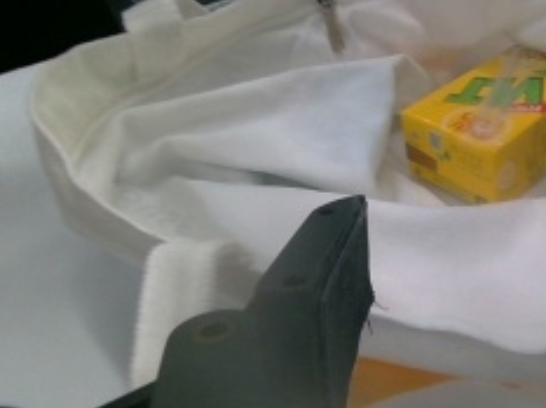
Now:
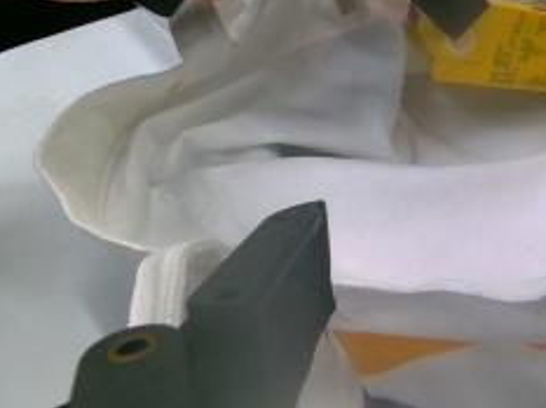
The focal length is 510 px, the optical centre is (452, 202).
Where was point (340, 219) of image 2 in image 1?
hidden
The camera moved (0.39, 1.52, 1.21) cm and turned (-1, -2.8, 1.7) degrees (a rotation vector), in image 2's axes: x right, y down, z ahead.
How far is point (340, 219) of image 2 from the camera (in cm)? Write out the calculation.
Same point in image 1: hidden, so can't triangulate
Estimated depth ≈ 20.7 cm
